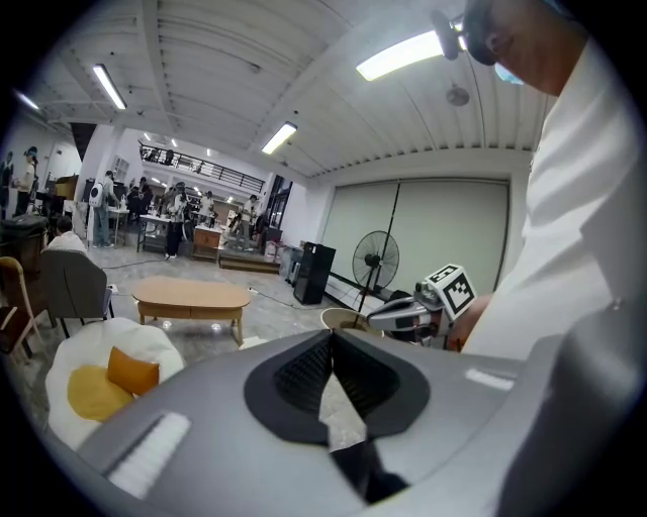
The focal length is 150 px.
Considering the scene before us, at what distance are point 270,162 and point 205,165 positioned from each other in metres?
5.515

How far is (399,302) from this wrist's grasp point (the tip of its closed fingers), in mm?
219

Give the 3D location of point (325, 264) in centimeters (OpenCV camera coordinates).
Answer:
(0.5, 13.3, 257.7)

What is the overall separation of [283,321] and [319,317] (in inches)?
23.11

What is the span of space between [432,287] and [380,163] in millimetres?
3060

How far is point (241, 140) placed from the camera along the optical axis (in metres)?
2.673

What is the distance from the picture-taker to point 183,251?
2.821 meters

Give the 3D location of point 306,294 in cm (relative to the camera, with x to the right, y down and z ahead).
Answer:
(-29.9, 63.9, 248.9)

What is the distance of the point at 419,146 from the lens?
6.030 feet

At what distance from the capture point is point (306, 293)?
248.5cm

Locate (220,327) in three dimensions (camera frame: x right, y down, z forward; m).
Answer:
(-1.068, 0.738, 1.305)

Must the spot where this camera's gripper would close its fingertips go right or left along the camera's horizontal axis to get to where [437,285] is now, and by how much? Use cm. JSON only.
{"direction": "right", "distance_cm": 17.3}

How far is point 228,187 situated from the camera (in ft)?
22.312

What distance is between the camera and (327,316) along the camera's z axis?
146.3cm

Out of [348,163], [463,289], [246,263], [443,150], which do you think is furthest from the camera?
[246,263]

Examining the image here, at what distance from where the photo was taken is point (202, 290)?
109.3 centimetres

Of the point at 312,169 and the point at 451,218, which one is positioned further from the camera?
the point at 312,169

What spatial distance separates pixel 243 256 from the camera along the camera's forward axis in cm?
352.6

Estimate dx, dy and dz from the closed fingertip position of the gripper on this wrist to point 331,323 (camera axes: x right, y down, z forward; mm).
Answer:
(60, 675, 1448)

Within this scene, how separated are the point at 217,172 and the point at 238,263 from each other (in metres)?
6.421

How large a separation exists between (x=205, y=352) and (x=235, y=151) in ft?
13.347

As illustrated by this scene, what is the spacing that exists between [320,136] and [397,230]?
7.024 feet

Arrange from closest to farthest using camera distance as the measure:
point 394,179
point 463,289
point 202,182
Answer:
1. point 463,289
2. point 394,179
3. point 202,182

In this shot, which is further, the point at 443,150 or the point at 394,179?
the point at 394,179

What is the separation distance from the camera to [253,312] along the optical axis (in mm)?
1796

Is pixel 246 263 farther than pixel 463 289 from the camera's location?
Yes

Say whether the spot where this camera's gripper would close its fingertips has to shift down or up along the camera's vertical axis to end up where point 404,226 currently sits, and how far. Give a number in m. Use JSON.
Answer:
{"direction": "up", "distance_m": 0.553}
